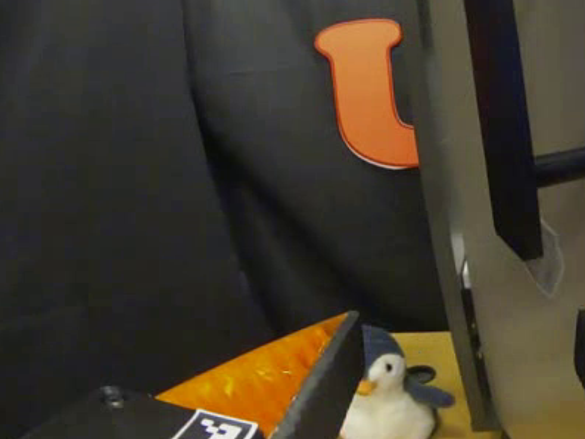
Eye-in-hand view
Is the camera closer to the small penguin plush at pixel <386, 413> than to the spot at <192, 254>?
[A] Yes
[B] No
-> A
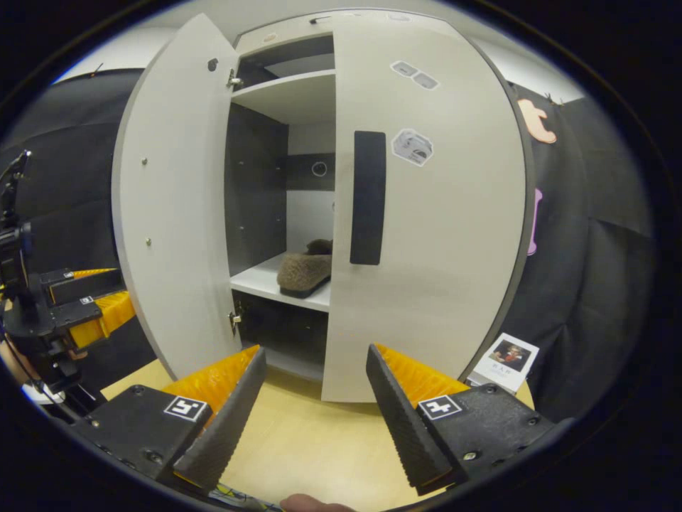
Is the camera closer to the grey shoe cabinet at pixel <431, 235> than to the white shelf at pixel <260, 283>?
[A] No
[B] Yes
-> B
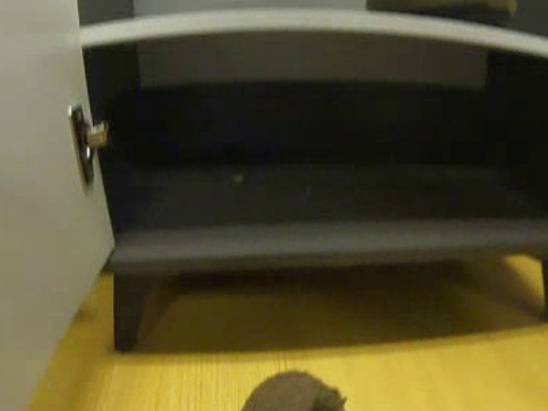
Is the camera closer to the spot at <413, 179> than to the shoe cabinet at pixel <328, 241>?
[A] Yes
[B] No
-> B
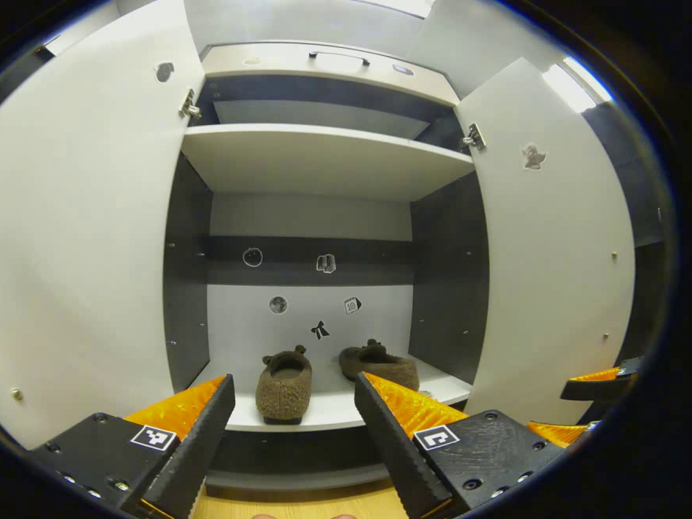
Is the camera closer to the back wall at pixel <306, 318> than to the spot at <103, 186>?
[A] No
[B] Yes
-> A
